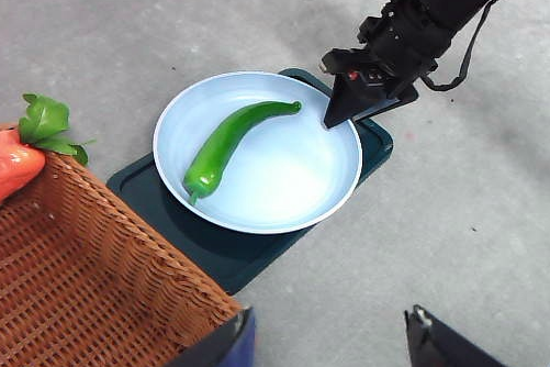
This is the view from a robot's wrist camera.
- how far do I still have to push forward to be even with the basket at (74, 288)
Use a full sentence.
- The axial distance from the jaws to the basket at (74, 288) is 236 mm.
- Sideways, where's the basket at (74, 288) compared to the fingertips? Use a full sentence.
- The off-center distance of the basket at (74, 288) from the gripper centerline is 203 mm to the left.
